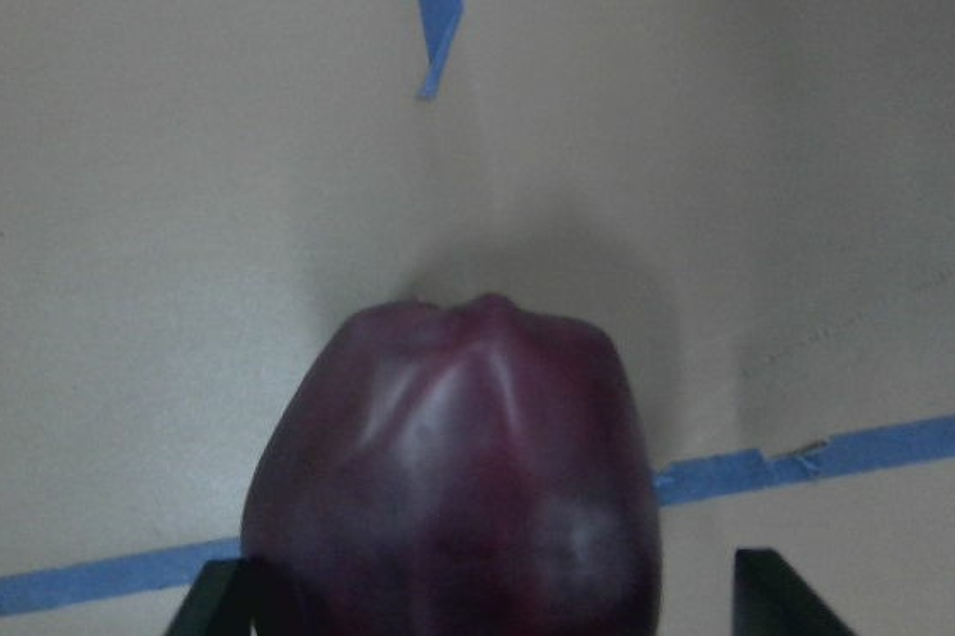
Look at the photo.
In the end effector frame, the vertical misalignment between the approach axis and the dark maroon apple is 1.8 centimetres up.
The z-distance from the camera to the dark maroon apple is 13.5 centimetres.
